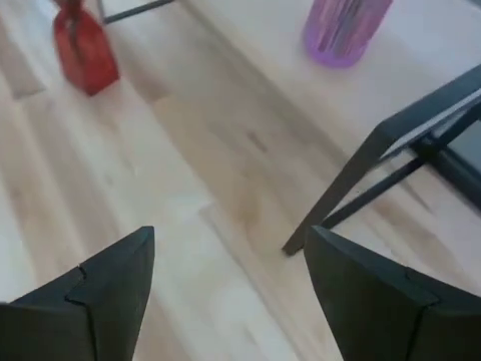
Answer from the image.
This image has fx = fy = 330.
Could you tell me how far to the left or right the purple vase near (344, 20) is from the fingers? Right: 76 millimetres
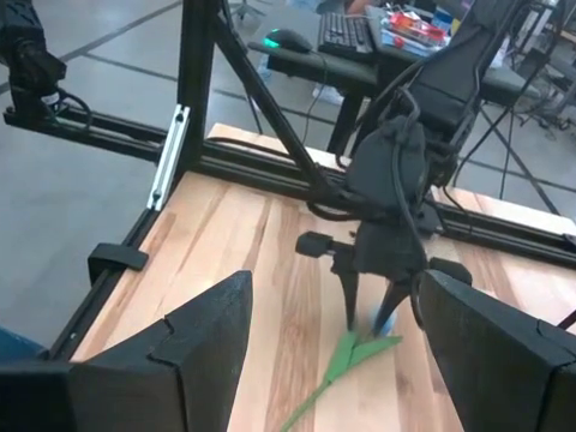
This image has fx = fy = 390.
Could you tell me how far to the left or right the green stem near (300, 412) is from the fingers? Left: 10 millimetres
